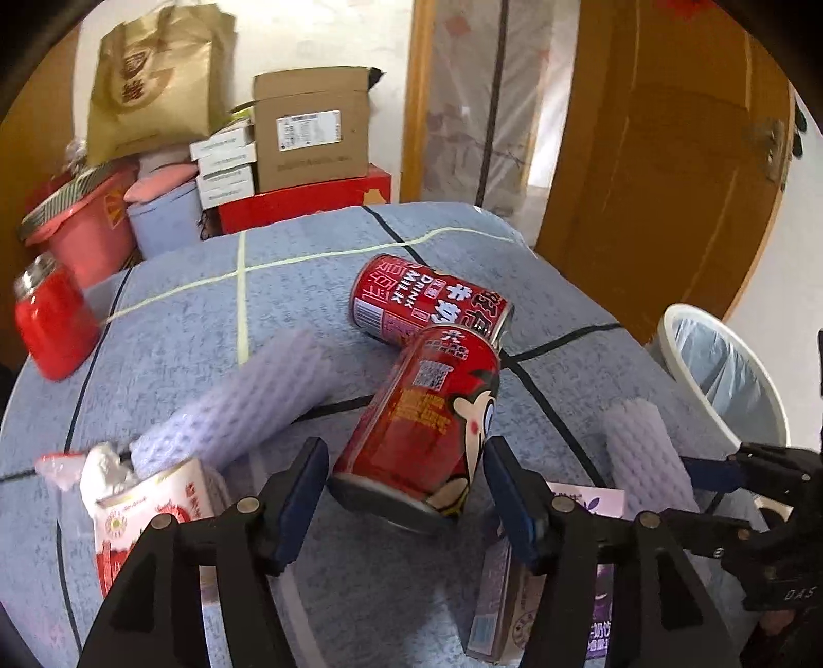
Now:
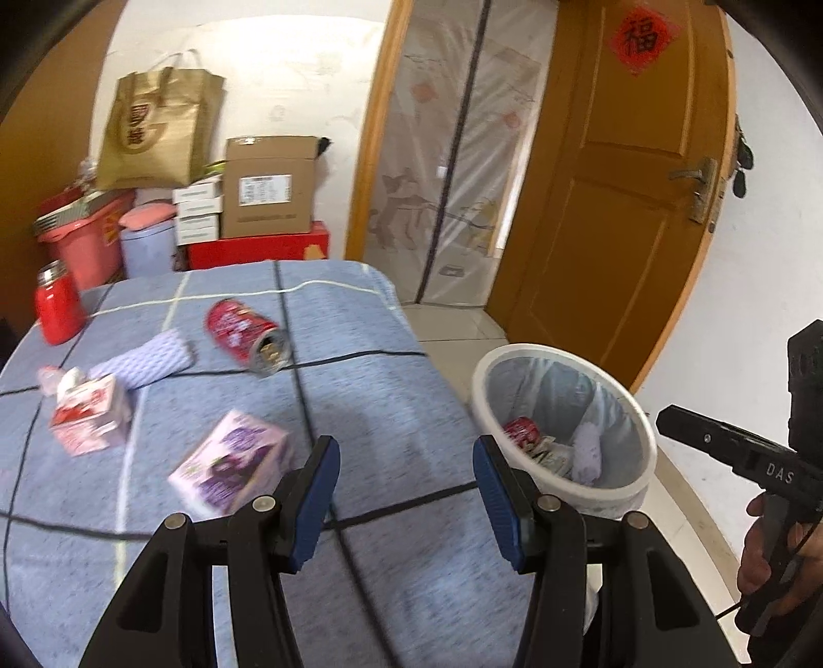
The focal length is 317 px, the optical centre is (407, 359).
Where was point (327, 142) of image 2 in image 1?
[378, 72]
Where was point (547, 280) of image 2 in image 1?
[607, 221]
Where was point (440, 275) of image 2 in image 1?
hidden
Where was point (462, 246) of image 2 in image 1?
[511, 185]
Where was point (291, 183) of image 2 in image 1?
[341, 120]
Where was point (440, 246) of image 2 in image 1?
[488, 186]
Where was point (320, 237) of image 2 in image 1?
[380, 180]
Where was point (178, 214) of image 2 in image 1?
[199, 172]
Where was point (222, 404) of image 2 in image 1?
hidden
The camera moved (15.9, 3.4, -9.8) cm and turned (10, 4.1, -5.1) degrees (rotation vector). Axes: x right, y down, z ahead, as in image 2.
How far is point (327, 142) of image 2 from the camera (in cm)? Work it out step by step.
In image 1: (378, 72)
Lens distortion: too large to triangulate
Depth by eye: about 65.1 cm
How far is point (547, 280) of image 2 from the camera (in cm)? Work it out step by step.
In image 1: (607, 221)
Lens distortion: too large to triangulate
Depth by eye: about 115.8 cm
